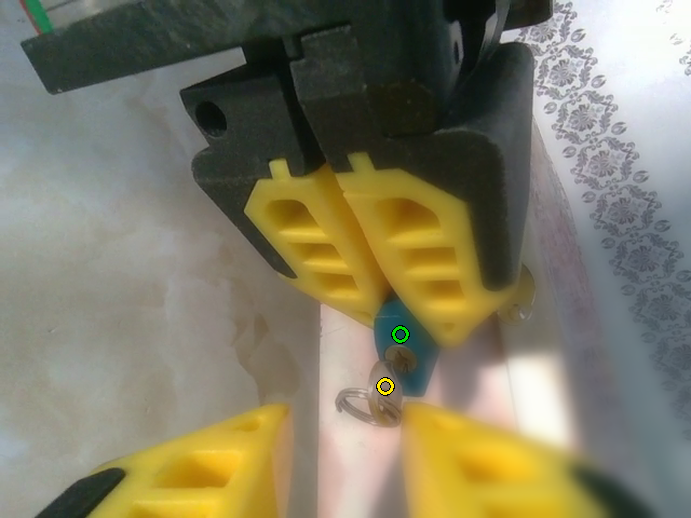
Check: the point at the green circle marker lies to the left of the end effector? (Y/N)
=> N
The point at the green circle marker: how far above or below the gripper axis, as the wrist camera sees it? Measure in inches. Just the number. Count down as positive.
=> -0.6
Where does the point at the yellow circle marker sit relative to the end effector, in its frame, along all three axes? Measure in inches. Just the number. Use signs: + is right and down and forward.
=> (+0.3, -0.3, +0.2)
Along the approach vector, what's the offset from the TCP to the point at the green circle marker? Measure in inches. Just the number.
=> 0.5
